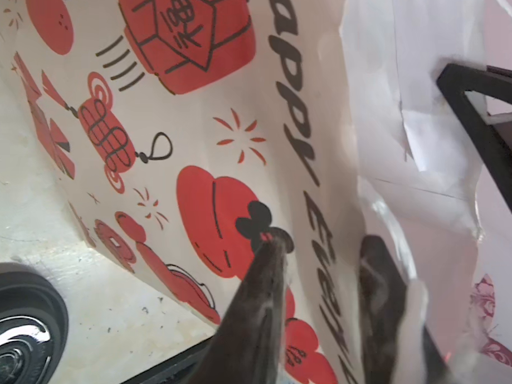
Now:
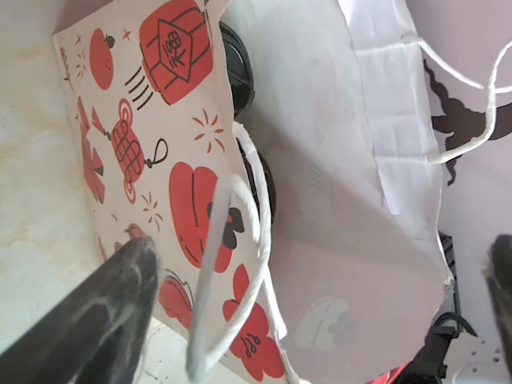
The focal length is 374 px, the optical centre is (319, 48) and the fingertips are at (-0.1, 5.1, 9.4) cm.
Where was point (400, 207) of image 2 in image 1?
[428, 163]
